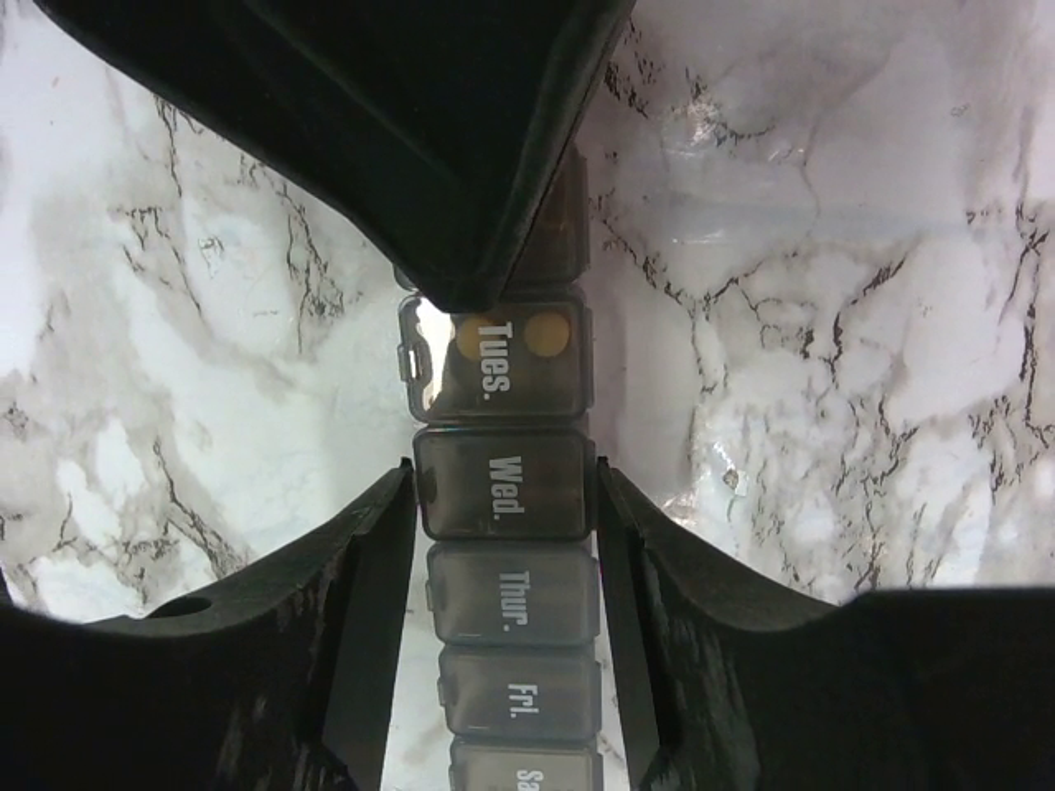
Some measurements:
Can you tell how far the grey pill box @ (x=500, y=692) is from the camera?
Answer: 15.5 cm.
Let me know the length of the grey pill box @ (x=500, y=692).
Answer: 3.9 cm.
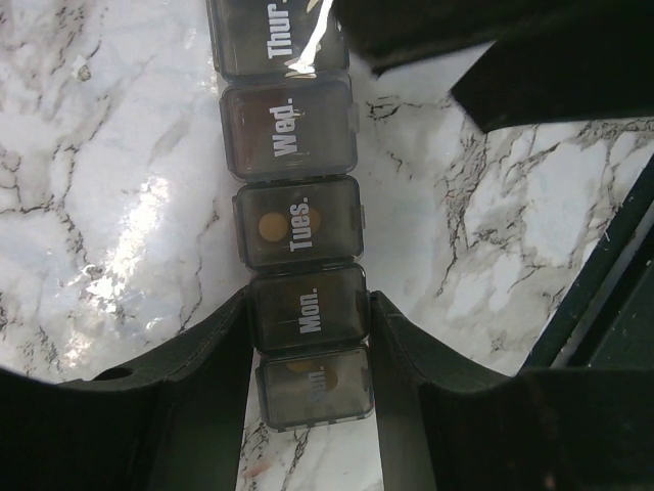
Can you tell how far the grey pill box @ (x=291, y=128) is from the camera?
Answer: 11.9 cm.
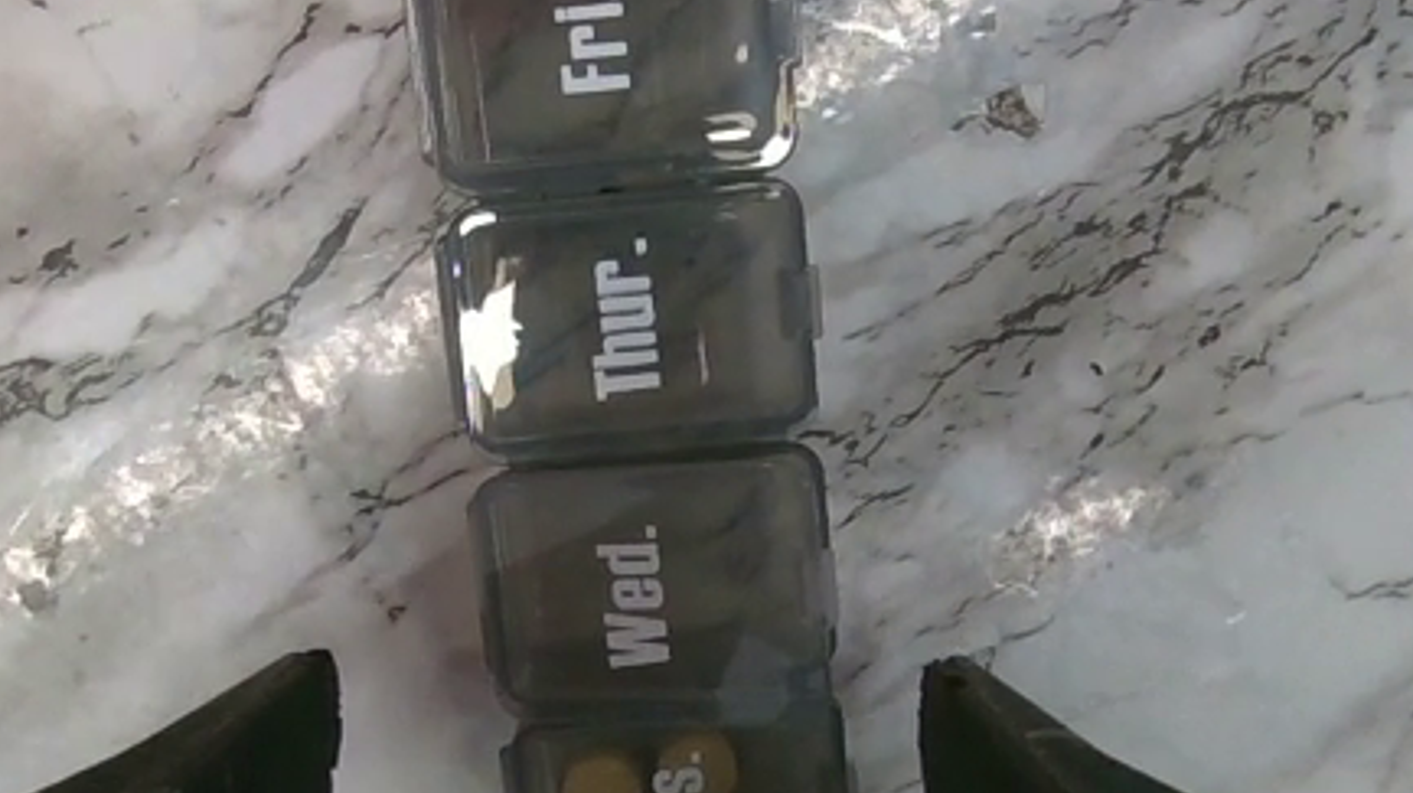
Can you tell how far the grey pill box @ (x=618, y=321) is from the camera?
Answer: 13.5 cm.
